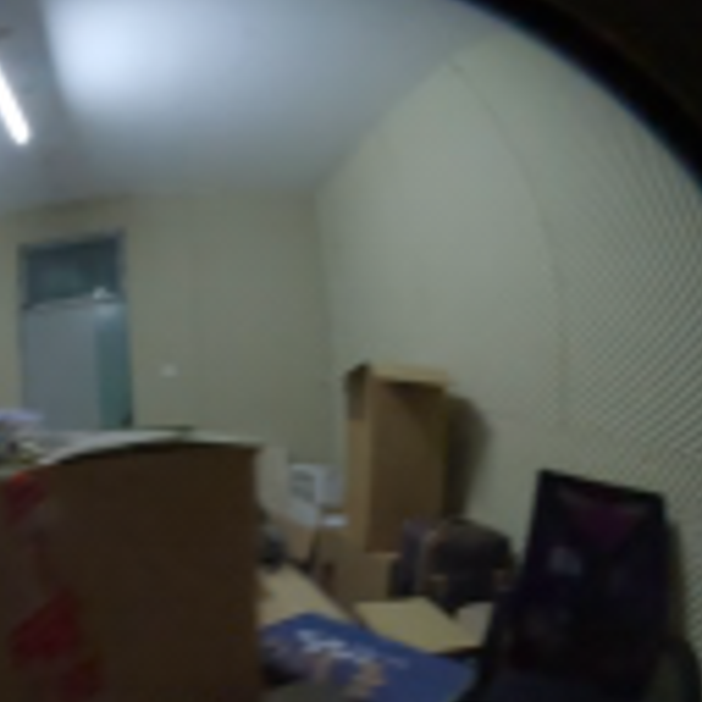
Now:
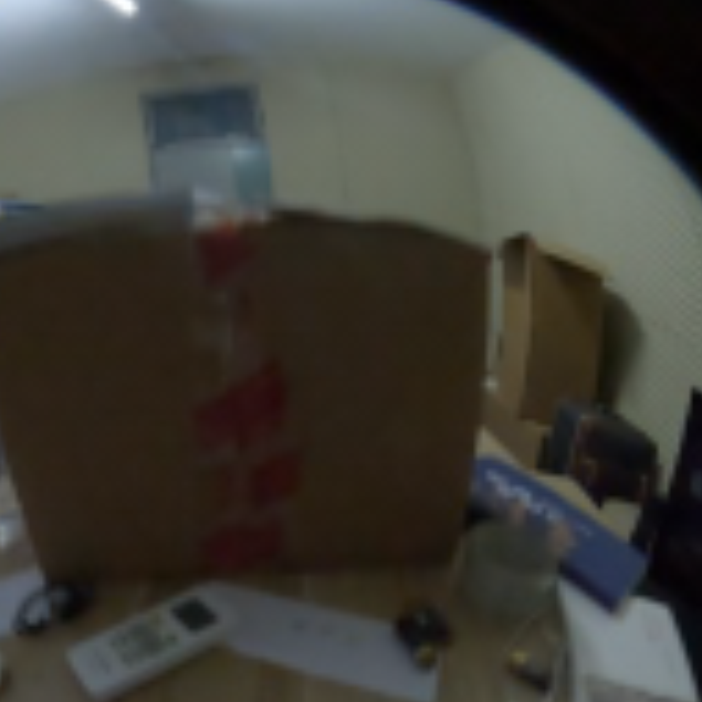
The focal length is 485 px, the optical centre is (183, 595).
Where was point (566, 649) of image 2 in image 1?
out of view
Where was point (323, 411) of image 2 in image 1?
[113, 623]
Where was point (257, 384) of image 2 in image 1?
[56, 607]
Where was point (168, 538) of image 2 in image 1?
out of view
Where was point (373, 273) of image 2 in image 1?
[146, 497]
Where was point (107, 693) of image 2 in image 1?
out of view
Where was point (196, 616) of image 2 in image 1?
out of view
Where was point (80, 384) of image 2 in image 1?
out of view
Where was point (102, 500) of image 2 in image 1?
out of view
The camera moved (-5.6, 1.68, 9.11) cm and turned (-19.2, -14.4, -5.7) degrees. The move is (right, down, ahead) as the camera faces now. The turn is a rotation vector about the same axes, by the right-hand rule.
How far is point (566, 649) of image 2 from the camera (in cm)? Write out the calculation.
Same point in image 1: out of view, so can't triangulate
Depth ≈ 31.3 cm
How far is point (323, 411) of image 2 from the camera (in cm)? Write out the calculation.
Same point in image 1: (113, 623)
Lens distortion: too large to triangulate
Depth ≈ 34.8 cm
